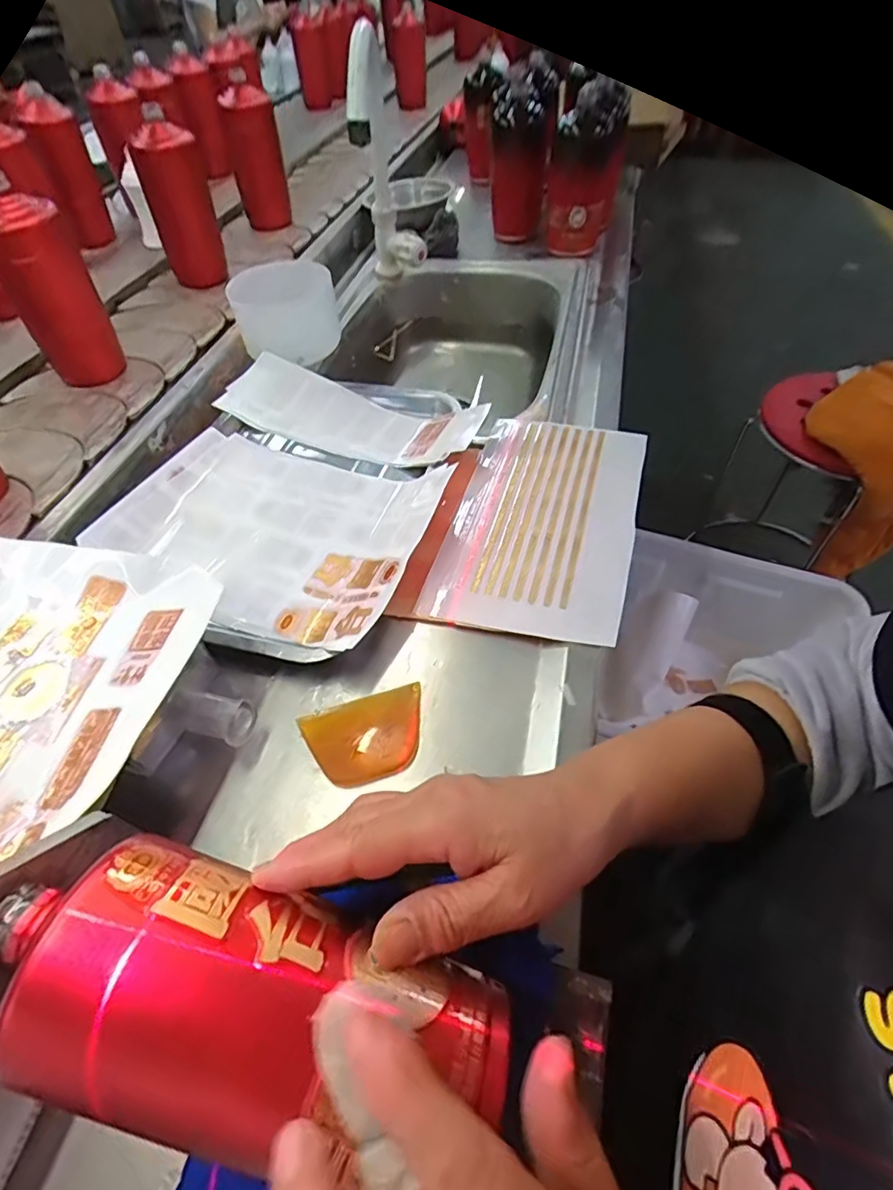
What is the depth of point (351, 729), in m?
0.38
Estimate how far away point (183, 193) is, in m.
0.75
